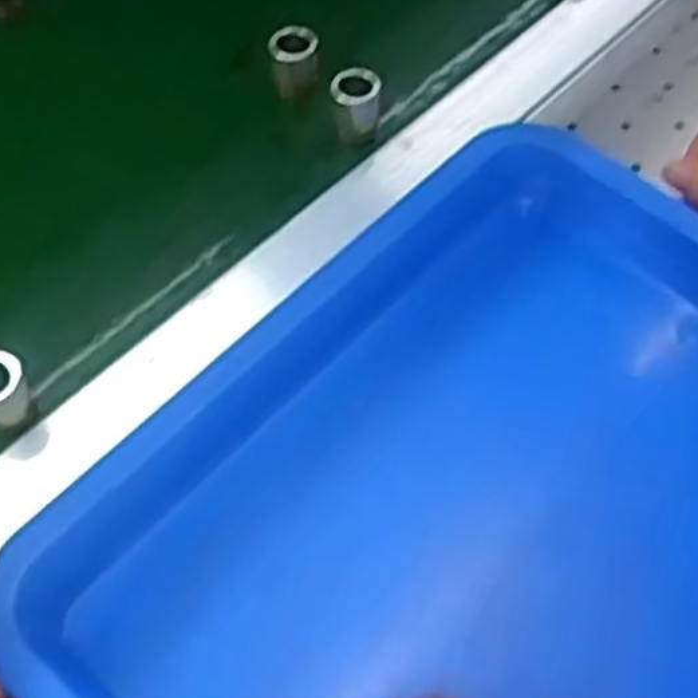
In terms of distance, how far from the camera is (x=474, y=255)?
1.432 feet

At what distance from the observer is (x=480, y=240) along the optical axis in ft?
1.439

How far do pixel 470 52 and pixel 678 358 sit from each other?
0.213m

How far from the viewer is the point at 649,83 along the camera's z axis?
520mm

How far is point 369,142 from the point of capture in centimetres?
49.9

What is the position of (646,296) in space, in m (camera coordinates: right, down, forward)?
(0.132, -0.023, 0.438)

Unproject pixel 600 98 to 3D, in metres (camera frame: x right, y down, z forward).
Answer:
(0.132, -0.131, 0.513)

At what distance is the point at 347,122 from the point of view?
48.7 cm

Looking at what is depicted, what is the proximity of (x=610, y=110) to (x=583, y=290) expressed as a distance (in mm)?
121

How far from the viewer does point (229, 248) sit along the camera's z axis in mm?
471

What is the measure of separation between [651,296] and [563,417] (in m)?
0.067

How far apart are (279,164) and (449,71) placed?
0.104 m

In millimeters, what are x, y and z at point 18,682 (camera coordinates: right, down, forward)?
(-107, 108, 326)

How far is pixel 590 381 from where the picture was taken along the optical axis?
43.4 centimetres

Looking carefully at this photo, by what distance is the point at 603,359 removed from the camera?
0.436m

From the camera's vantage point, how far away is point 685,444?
42.1 cm

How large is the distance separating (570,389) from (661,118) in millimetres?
167
